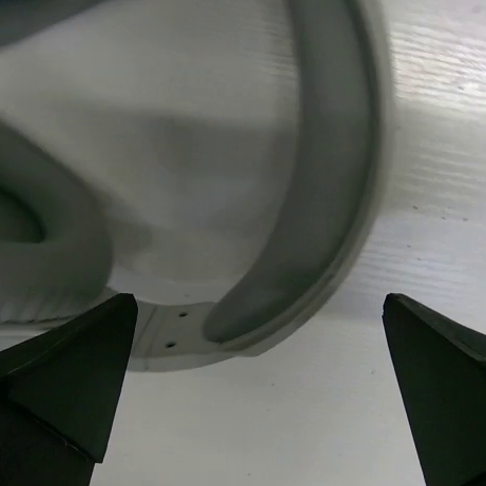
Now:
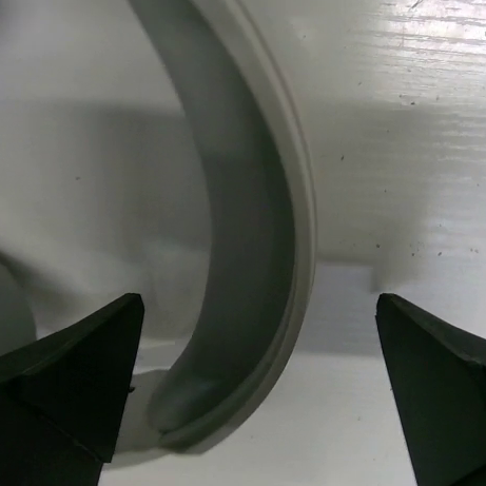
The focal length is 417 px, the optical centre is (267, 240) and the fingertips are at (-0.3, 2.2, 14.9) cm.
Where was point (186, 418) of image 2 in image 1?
[245, 328]
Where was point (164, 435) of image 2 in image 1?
[222, 343]
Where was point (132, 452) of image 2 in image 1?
[194, 355]
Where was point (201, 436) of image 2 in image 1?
[260, 338]
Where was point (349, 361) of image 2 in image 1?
[360, 325]
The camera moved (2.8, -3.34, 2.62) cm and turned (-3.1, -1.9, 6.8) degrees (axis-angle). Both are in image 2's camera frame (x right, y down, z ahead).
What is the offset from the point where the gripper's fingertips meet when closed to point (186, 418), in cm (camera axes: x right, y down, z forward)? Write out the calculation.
Same point in image 1: (245, 328)
Lens distortion: small
With the camera's turn undone = (245, 328) rotated by (3.1, 1.9, -6.8) degrees = (268, 306)
Parallax in y = 306 - 418 = -112 px
Pixels from centre = 306 - 240 = 66 px
Depth = (focal length × move down - pixels from centre × move ahead) / parallax = (417 × (-3.34) - 66 × 2.62) / (-112) = (-1392.78 - 172.92) / (-112) = -1565.7 / (-112) = 14.0 cm
Right of the camera = (x - centre x) × depth / focal length = (186 - 267) × 14.0 / 417 = -2.7 cm
Down from the camera = (y - centre y) × depth / focal length = (418 - 240) × 14.0 / 417 = 6.0 cm
From the fingertips = (right, down, depth) - fingertips = (-2.7, 6.0, 14.0) - (-0.3, 2.2, 14.9) = (-2.4, 3.8, -0.9) cm
Between the fingers? maybe
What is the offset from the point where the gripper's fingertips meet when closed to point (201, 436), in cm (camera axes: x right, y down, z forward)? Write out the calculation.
Same point in image 1: (260, 338)
Lens distortion: small
With the camera's turn undone = (260, 338) rotated by (3.1, 1.9, -6.8) degrees = (284, 314)
Parallax in y = 314 - 436 = -122 px
Pixels from centre = 314 - 240 = 74 px
Depth = (focal length × move down - pixels from centre × move ahead) / parallax = (417 × (-3.34) - 74 × 2.62) / (-122) = (-1392.78 - 193.88) / (-122) = -1586.66 / (-122) = 13.0 cm
Right of the camera = (x - centre x) × depth / focal length = (201 - 267) × 13.0 / 417 = -2.1 cm
Down from the camera = (y - centre y) × depth / focal length = (436 - 240) × 13.0 / 417 = 6.1 cm
From the fingertips = (right, down, depth) - fingertips = (-2.1, 6.1, 13.0) - (-0.3, 2.2, 14.9) = (-1.8, 3.9, -1.9) cm
Between the fingers? maybe
